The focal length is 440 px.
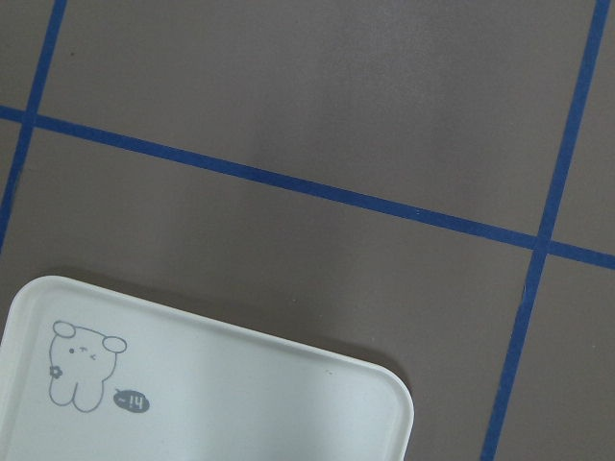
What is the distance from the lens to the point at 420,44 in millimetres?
330

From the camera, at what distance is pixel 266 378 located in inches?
13.01

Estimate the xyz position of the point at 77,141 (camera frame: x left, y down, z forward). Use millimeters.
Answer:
(179, -68, 344)

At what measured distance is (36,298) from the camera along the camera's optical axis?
1.107ft

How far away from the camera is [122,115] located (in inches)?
13.48

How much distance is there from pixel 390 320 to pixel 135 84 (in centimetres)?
26.6

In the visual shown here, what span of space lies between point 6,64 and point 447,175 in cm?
35.4

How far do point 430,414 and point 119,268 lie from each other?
258 mm

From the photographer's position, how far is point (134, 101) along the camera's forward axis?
342 millimetres

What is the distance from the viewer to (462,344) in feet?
1.069

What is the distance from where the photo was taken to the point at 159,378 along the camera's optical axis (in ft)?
1.100

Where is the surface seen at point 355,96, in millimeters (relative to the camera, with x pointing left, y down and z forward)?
(-35, -99, 332)

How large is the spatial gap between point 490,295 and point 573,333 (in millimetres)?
65

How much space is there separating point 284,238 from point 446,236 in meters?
0.120

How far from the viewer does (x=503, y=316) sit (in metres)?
0.324

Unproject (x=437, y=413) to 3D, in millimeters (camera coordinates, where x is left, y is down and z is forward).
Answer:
(-96, 136, 326)

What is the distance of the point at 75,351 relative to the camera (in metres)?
0.339
